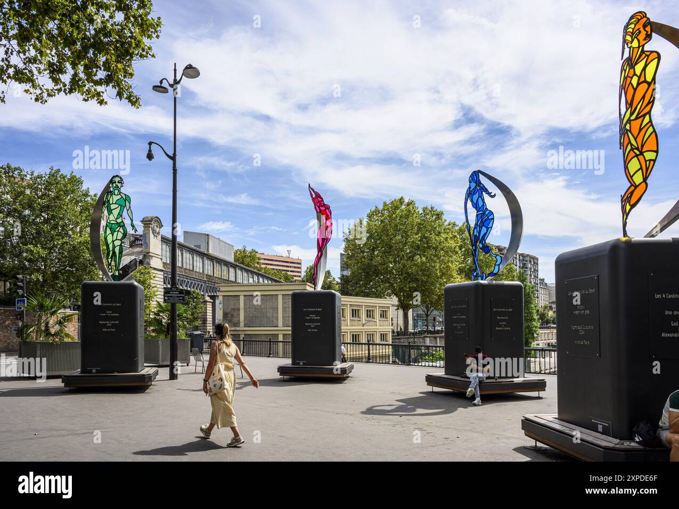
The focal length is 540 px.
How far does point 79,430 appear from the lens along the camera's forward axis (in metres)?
8.71

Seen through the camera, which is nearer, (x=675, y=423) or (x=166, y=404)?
(x=675, y=423)

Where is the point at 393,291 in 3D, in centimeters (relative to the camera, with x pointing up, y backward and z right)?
(-370, -5399, 538)

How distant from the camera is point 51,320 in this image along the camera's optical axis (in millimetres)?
18295

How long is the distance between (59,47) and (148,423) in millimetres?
7445

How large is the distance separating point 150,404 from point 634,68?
1098 cm

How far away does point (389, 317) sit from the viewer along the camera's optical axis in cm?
5755

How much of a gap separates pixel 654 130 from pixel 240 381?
1345 centimetres

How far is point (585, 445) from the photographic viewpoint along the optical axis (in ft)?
21.3

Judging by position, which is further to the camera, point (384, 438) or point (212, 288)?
point (212, 288)

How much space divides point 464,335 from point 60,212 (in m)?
33.1

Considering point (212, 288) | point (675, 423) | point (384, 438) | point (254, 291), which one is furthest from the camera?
point (212, 288)

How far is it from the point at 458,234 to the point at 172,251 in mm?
54313

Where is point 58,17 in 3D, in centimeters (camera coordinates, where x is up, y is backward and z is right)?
(441, -1004, -523)

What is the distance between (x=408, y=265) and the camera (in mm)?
52179

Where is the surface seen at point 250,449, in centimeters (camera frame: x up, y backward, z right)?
(-274, -755, -125)

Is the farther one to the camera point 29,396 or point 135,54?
point 29,396

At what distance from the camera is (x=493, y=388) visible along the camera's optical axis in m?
12.9

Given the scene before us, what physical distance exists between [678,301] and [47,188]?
40422mm

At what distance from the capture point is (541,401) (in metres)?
12.9

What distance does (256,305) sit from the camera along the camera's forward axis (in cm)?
4616

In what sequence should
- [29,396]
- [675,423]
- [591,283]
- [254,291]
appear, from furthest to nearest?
[254,291]
[29,396]
[591,283]
[675,423]

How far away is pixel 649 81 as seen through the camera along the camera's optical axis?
7.23m
